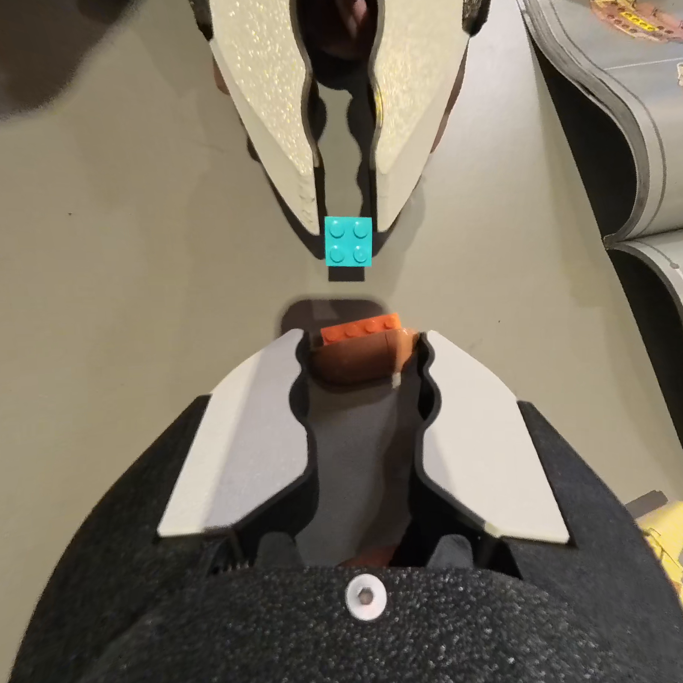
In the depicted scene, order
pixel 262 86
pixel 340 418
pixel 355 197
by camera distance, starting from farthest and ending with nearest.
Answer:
pixel 355 197
pixel 340 418
pixel 262 86

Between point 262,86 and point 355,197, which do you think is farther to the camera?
point 355,197

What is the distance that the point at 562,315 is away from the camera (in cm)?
14.7

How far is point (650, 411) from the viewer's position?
0.136 metres

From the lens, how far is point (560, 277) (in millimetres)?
151

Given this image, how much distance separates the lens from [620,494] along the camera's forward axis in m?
0.129

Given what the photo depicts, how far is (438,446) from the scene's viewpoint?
77mm

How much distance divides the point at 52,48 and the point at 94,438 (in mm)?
191

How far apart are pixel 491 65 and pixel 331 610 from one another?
0.776 feet

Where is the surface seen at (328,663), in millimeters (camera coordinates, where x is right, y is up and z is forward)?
(-1, -41, 42)

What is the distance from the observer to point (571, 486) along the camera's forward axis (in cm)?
6.6

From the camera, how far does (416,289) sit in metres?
0.153

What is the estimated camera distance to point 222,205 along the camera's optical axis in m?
0.165

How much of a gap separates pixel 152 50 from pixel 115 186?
76 millimetres

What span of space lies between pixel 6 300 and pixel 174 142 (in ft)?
0.327

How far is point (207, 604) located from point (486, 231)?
165 mm

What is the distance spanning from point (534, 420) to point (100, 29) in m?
0.265

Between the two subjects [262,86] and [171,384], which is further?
[171,384]

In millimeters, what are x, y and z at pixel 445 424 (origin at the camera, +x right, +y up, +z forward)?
(26, -21, 83)

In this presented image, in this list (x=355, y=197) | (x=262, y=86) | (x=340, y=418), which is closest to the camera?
(x=262, y=86)

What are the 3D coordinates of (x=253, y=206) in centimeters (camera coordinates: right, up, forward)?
(-3.9, 6.1, 16.4)

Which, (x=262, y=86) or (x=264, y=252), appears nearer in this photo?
(x=262, y=86)

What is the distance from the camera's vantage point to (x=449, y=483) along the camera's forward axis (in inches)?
2.68
